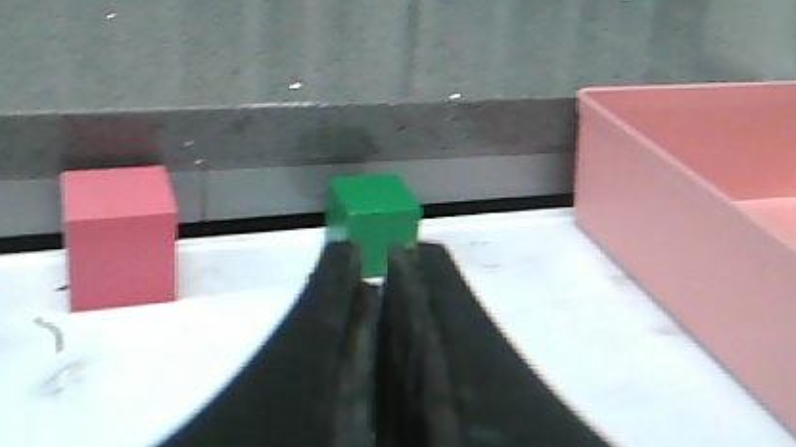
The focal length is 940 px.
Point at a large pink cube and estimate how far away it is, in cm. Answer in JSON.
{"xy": [121, 219], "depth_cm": 52.1}
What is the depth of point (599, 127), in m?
0.636
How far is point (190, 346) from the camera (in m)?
0.519
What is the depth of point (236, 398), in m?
0.080
